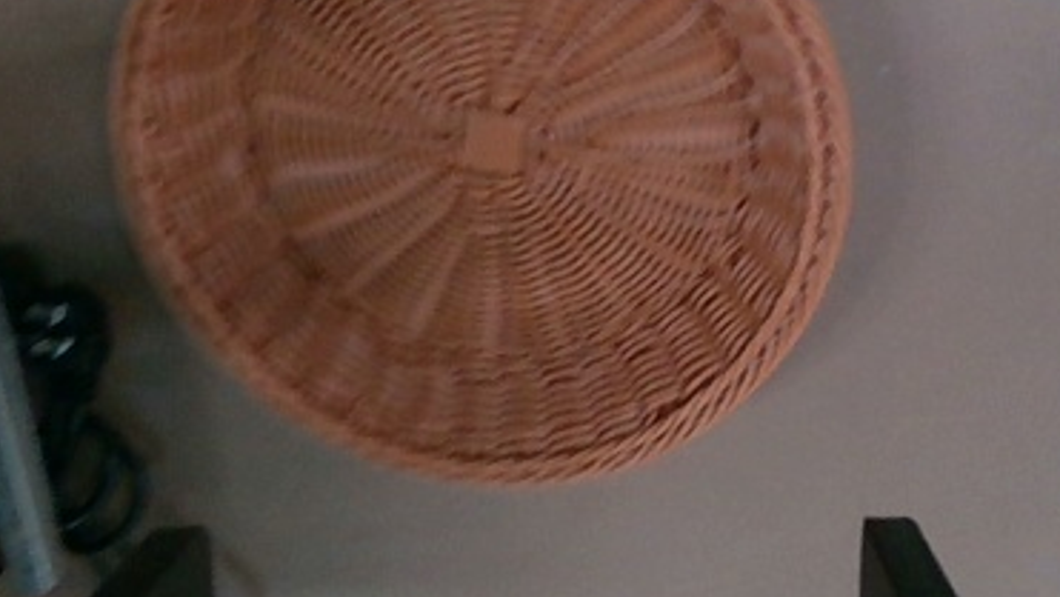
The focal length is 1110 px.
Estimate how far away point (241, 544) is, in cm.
56.4
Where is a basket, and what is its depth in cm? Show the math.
Location: (484, 124)
Opposite edges: (115, 135), (847, 135)
Apparent span = 847 − 115 = 732 px
Physical span ≈ 28.7 cm
Distance = focal length × physical span / apparent span = 1110 × 28.7 / 732 = 43.5 cm
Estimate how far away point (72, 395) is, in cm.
51.0
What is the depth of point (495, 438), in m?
0.493
